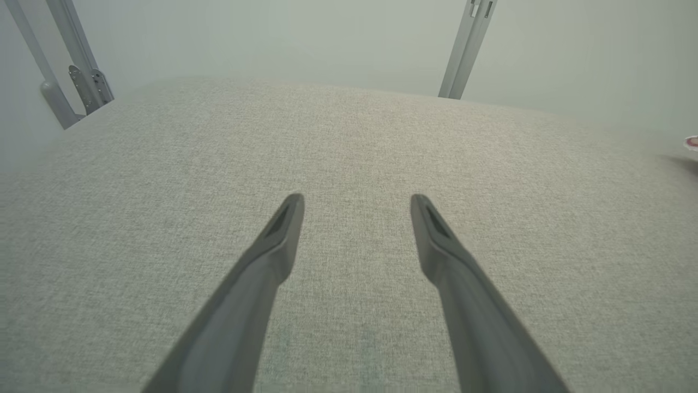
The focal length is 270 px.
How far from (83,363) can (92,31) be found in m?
0.81

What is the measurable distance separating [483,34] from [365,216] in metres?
0.66

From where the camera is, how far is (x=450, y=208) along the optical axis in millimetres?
221

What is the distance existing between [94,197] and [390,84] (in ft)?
2.19

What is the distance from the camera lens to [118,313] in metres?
0.14

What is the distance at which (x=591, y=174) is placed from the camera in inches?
11.05

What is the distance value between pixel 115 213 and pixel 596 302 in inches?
13.38

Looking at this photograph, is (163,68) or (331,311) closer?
(331,311)

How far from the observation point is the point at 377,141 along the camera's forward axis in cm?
28.2

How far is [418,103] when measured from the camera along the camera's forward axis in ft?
1.22

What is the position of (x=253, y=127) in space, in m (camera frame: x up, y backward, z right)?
(0.065, -0.278, -0.100)

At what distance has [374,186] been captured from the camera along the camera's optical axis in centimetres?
22.9

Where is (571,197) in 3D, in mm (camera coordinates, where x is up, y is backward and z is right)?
(-7, -248, 211)

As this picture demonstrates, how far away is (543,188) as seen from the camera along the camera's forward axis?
25.3 centimetres

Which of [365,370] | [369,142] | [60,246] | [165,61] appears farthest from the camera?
[165,61]

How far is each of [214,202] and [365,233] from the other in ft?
0.38

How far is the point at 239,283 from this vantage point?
0.232 ft

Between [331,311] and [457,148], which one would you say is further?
[457,148]

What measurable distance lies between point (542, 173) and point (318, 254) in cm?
24.7

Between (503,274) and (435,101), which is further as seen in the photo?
(435,101)

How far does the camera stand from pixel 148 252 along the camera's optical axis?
6.52 inches

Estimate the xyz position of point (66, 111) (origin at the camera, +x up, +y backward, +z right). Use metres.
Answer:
(0.188, -0.598, -0.673)

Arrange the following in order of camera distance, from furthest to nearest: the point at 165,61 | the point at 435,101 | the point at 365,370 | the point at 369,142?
the point at 165,61
the point at 435,101
the point at 369,142
the point at 365,370
